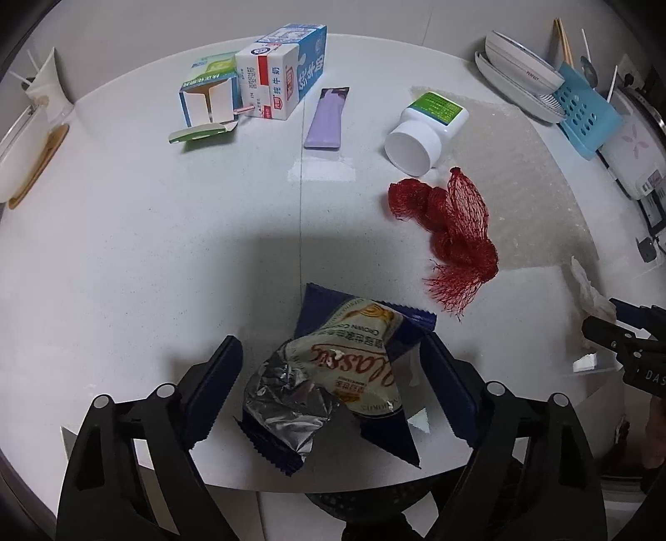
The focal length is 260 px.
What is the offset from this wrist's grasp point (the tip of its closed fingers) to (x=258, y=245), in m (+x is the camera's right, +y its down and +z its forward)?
(-0.041, -0.051, 0.013)

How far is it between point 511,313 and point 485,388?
10.0cm

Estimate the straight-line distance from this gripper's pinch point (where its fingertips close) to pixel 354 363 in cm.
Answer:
4.6

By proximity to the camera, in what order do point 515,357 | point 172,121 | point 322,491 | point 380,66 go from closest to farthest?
point 322,491 → point 515,357 → point 172,121 → point 380,66

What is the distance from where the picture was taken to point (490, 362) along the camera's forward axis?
0.13 m

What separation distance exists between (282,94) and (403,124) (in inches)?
3.72

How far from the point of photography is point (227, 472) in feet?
0.32

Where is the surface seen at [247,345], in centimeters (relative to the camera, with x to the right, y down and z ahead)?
(-4.3, 3.7, 12.4)

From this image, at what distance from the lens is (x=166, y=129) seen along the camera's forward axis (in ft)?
0.60

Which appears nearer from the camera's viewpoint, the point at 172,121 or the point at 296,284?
the point at 296,284

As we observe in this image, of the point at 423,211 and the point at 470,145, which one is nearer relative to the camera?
the point at 423,211

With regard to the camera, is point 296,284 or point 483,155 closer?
point 296,284

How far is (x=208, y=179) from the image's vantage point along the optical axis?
16.0cm

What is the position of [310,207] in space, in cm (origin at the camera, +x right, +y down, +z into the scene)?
(-1.3, -4.1, 15.5)

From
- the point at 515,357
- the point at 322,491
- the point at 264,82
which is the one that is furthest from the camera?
the point at 264,82

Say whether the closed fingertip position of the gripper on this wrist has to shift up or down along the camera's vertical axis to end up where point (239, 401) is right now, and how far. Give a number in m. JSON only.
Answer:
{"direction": "down", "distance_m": 0.031}

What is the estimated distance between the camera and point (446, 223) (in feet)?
0.45

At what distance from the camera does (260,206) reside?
0.15 meters

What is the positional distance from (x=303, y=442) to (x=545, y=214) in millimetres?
263

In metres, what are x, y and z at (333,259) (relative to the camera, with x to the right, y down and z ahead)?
(0.001, -0.008, 0.144)

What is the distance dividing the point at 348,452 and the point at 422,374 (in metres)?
0.06

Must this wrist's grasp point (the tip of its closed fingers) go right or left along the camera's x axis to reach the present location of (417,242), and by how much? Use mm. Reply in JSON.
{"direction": "right", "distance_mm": 53}

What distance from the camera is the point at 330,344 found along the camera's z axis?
0.09 m

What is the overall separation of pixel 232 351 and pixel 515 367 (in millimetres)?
166

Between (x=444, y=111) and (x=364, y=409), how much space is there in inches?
7.39

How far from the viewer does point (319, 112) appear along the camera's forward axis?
0.18 metres

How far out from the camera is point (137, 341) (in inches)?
4.65
